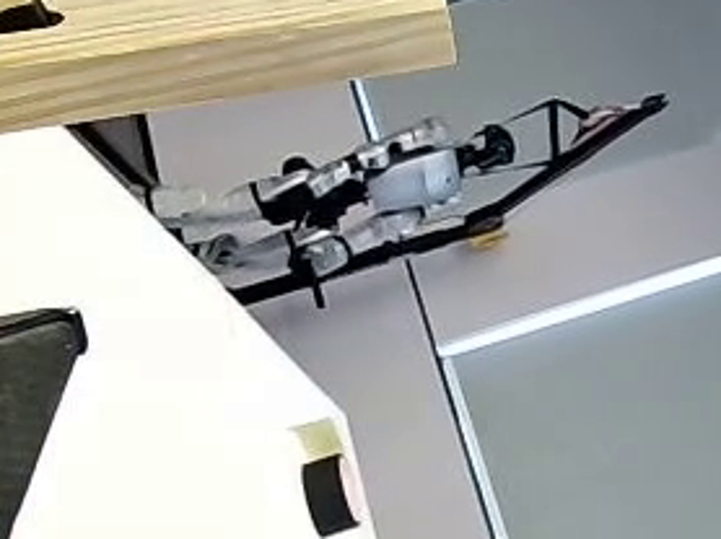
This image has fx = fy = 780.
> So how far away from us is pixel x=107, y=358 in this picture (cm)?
~51.2 cm.
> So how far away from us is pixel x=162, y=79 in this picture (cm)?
~16.7 cm.
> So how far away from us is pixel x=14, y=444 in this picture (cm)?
~9.3 cm.
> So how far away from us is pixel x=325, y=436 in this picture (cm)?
~99.6 cm.
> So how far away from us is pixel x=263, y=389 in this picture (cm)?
~86.9 cm.
